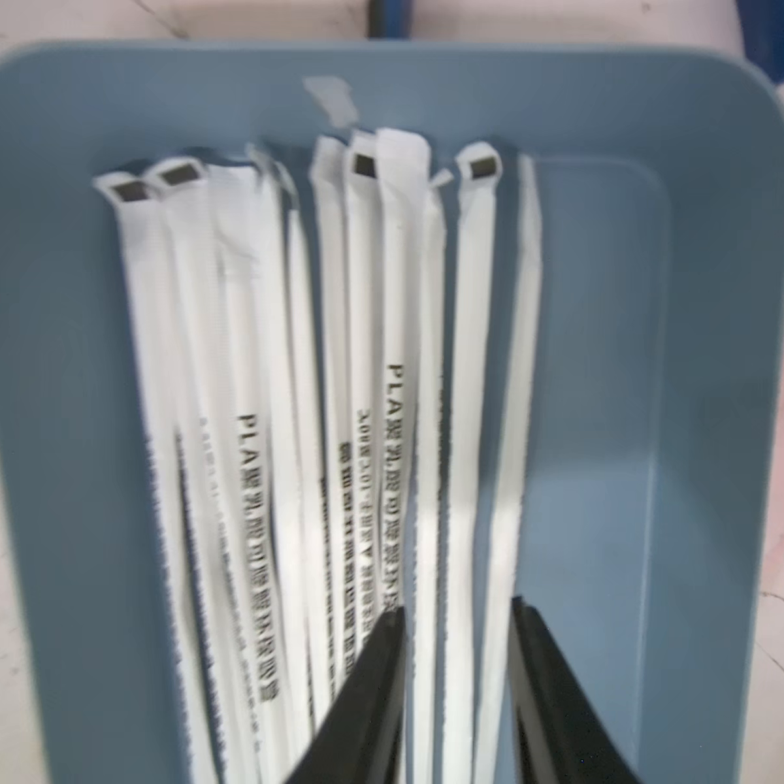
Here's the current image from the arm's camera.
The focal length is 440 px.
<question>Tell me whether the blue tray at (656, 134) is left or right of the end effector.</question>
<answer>Right.</answer>
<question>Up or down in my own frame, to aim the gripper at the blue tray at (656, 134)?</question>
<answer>Up.</answer>
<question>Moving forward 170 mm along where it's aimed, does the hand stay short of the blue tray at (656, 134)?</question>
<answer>Nope.</answer>
